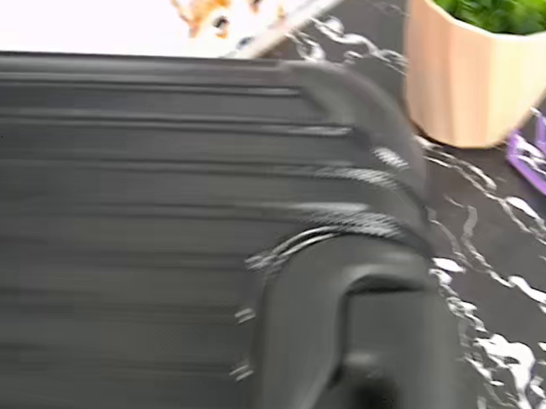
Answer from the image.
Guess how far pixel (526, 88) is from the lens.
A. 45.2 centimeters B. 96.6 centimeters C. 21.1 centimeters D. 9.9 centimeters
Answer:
A
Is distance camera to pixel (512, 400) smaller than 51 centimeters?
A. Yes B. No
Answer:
A
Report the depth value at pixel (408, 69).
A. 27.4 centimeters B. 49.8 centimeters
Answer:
B
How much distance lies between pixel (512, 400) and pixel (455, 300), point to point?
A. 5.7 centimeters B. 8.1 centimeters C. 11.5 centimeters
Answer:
B
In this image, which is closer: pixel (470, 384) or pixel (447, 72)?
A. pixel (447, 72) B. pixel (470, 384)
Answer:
B
